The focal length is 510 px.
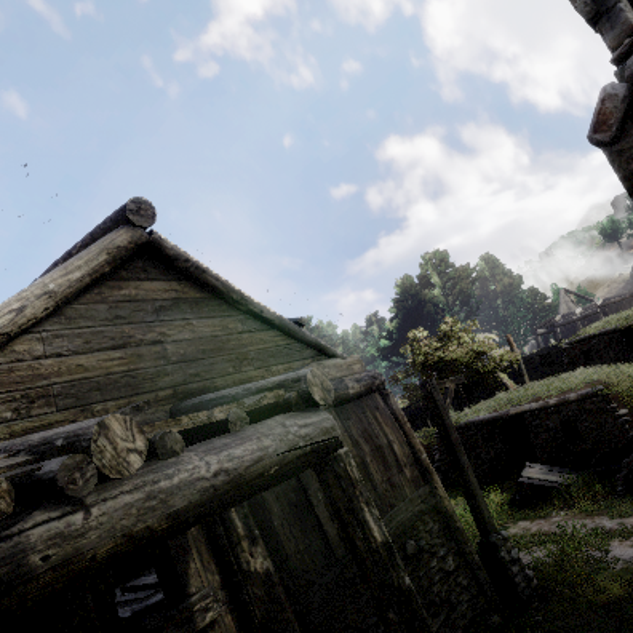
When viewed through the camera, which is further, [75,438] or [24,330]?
[24,330]

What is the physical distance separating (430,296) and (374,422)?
39125 mm

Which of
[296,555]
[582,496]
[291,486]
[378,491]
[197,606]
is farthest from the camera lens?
[582,496]

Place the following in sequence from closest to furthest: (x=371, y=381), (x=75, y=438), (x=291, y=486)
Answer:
(x=75, y=438)
(x=291, y=486)
(x=371, y=381)

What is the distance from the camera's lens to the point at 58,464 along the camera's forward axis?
343cm

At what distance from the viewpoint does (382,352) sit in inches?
2047

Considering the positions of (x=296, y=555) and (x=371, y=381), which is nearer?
(x=296, y=555)

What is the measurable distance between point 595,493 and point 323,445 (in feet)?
46.1

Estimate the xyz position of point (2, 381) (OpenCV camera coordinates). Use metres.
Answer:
(-3.18, 0.64, 5.66)

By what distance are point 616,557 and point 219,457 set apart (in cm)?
997

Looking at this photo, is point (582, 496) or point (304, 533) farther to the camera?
point (582, 496)

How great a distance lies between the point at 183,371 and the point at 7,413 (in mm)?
2168

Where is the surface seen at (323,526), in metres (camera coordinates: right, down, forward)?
(0.15, 3.04, 7.63)

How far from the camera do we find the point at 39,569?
3092 mm

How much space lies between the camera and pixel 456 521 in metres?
10.0

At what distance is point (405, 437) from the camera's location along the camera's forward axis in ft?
33.7

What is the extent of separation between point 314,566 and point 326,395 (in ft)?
10.2

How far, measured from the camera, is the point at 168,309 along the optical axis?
7.46m

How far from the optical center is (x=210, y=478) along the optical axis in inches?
162

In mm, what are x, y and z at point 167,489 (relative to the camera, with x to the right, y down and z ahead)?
(-1038, 1223, 3842)

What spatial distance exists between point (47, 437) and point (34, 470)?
61cm

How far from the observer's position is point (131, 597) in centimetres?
1157

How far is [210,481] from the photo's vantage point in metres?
4.10
